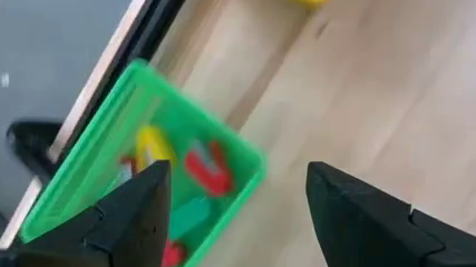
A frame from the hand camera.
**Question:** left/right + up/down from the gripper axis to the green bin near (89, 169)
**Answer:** 3.8 in to the left; 2.6 in down

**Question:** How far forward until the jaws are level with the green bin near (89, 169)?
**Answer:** 5.5 in

